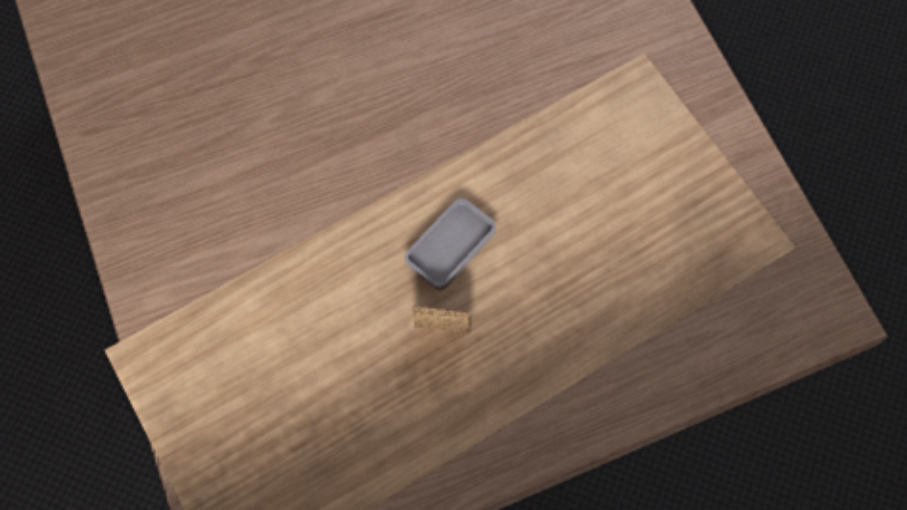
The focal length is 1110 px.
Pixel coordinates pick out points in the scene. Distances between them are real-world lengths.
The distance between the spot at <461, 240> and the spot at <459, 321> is 10.3 cm.
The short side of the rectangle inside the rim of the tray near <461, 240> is 4.6 cm.
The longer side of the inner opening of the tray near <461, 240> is 8.4 cm.
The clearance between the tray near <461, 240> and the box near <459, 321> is 3.4 cm.
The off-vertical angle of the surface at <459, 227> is 90°.
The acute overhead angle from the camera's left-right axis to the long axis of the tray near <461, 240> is 49°.
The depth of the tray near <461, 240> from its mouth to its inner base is 0.8 cm.
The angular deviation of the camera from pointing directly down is 22°.
